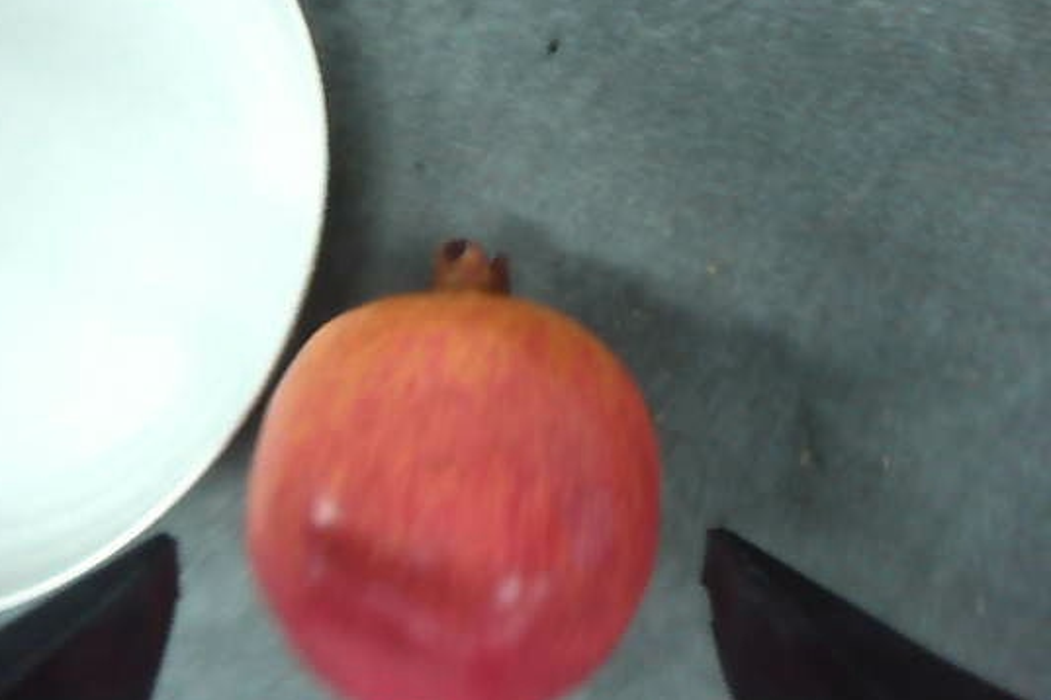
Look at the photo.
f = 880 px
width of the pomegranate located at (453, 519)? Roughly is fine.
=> 7 cm
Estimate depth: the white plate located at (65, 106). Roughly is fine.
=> 24 cm
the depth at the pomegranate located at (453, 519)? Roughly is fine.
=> 13 cm
